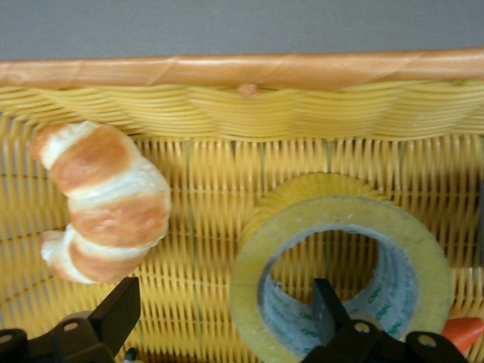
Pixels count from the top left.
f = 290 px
Is a small rightward camera yaw a good way to centre the orange toy carrot at 463,332?
A) yes
B) no
A
Measuring sideways from the croissant at 116,192, which edge of the frame, right or left, could a ruler reach only in the longest distance?
A) right
B) left
A
If I poke the right side of the croissant at 116,192, as seen in the image, does it move closer to the orange toy carrot at 463,332?
A) yes
B) no
B
If you scatter-plot the objects' pixel coordinates on matplotlib's default y-up axes without inverting them, which of the croissant at 116,192 or the orange toy carrot at 463,332 is plotted higher?
A) the croissant
B) the orange toy carrot
B
